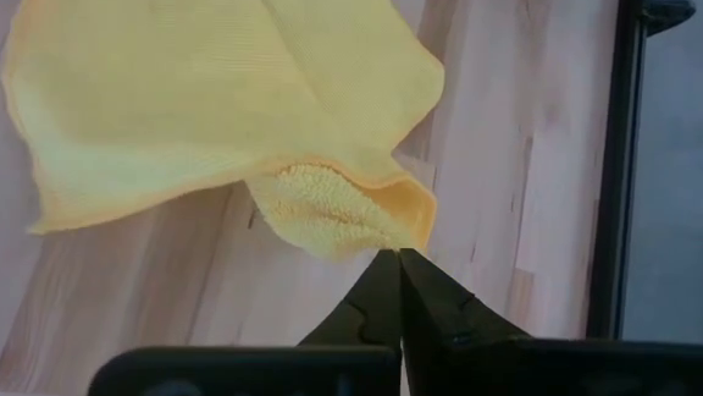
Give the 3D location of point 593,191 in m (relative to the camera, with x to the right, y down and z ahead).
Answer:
(0.227, -0.006, 0.368)

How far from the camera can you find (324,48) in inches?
10.06

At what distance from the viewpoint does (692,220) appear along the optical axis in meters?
1.992

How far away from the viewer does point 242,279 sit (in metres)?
0.228

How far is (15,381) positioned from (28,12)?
0.176 meters

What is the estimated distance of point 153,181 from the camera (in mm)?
192

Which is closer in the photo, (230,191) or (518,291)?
(230,191)

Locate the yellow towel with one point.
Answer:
[403,224]

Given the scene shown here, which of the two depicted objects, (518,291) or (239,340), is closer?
(239,340)

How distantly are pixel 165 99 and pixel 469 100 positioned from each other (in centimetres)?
21.9

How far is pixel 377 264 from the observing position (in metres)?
0.094

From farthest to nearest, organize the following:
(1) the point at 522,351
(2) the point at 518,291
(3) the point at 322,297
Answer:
1. (2) the point at 518,291
2. (3) the point at 322,297
3. (1) the point at 522,351

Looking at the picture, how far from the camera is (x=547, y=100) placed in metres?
0.352

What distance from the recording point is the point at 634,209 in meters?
0.365

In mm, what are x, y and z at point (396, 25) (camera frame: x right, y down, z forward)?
(31, -122, 278)

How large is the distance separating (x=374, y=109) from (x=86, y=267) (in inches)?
7.34

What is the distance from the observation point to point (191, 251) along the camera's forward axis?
218 millimetres

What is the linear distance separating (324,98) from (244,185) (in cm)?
7.4
